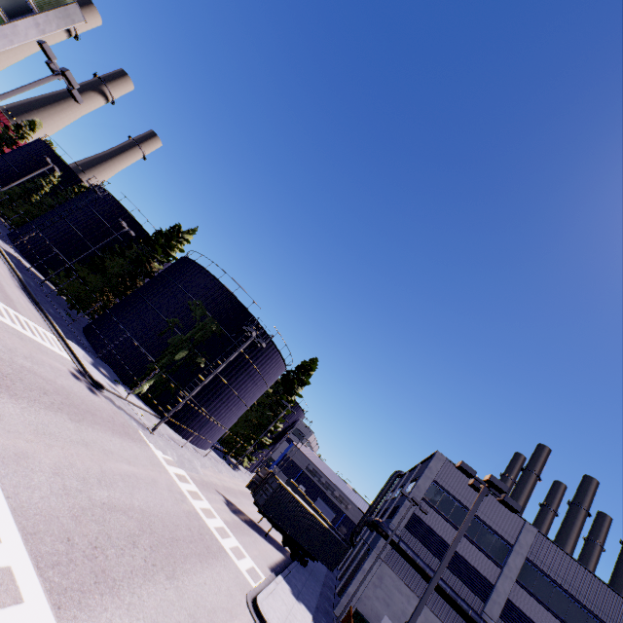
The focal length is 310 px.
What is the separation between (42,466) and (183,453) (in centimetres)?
1629

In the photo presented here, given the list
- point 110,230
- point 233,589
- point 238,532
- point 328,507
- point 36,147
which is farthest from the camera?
point 328,507

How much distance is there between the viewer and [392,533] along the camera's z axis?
24.4 metres

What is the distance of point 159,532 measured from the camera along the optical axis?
12.5 metres

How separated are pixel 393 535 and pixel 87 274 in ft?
127

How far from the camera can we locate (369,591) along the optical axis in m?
24.2

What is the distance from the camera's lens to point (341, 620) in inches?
916

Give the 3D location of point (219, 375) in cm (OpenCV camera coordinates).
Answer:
(-878, 608, 2972)

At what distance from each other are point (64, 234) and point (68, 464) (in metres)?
36.9

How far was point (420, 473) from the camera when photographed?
31484 millimetres

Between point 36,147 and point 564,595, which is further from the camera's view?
point 36,147

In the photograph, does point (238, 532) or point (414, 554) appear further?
point (414, 554)

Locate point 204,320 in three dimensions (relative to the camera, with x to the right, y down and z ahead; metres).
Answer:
(-10.06, 0.87, 29.41)

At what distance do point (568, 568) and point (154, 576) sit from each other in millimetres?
30512

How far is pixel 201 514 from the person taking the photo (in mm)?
17906

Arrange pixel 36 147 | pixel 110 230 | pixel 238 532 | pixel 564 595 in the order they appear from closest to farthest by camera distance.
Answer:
pixel 238 532 < pixel 564 595 < pixel 110 230 < pixel 36 147

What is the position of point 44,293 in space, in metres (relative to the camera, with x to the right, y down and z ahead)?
(-25.23, -1.70, 29.41)

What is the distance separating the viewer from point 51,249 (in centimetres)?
3669

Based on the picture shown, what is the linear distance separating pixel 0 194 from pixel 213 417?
46.3 meters

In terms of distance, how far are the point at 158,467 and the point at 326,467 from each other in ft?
227

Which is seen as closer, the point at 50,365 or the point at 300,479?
the point at 50,365

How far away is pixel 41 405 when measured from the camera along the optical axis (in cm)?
1284

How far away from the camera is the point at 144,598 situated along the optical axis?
8.98 m
